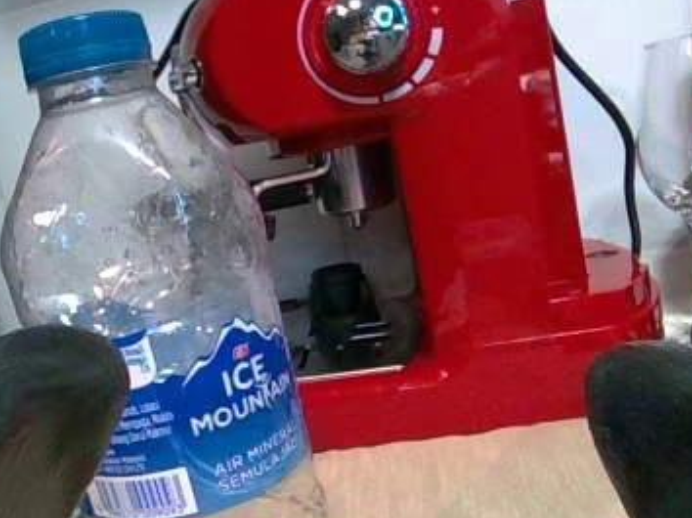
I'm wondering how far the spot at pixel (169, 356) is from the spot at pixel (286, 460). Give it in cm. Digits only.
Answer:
4.2
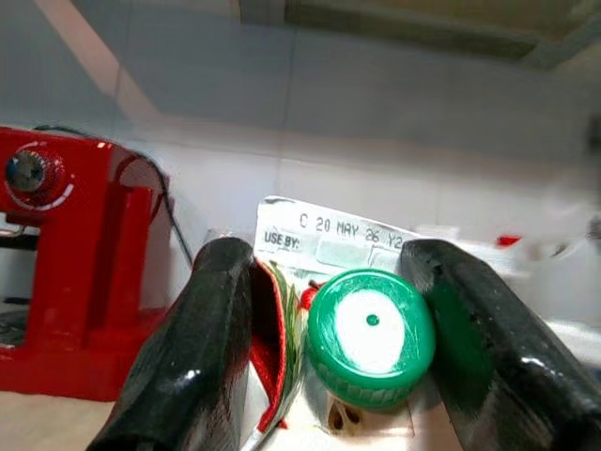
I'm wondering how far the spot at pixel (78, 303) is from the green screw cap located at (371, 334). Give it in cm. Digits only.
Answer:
40.9
